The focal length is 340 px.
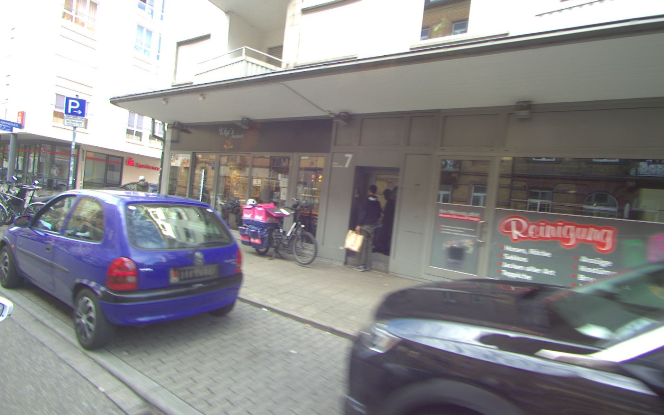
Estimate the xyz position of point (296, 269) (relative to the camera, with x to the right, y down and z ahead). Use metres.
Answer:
(-0.77, 1.05, 7.11)

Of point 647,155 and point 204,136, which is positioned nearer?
point 647,155

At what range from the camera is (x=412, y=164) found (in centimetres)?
709

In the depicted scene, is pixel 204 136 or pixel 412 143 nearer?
pixel 412 143

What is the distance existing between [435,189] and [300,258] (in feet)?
10.6

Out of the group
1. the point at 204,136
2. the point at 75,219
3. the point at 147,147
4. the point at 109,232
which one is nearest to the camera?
the point at 109,232

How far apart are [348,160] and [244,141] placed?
352 cm

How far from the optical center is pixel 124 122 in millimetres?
22888

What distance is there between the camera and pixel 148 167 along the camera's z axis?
26844 mm

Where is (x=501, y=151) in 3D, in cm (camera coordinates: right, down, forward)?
(306, -115, 624)

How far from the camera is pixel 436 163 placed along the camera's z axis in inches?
269

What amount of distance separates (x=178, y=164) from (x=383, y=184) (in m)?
6.92

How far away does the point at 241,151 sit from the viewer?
32.5 feet

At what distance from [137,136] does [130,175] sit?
3391 millimetres

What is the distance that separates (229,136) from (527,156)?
7.74 meters

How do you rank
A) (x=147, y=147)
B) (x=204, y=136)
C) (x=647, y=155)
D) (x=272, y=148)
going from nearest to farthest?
(x=647, y=155) < (x=272, y=148) < (x=204, y=136) < (x=147, y=147)

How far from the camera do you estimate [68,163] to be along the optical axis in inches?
902

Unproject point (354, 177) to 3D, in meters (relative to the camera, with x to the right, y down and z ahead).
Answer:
(0.49, -0.86, 7.85)

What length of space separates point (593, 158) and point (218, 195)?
30.4ft

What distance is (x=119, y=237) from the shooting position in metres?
3.04

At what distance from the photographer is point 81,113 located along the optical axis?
8.05 metres

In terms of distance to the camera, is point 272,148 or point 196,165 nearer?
point 272,148

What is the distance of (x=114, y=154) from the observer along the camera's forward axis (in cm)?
2483
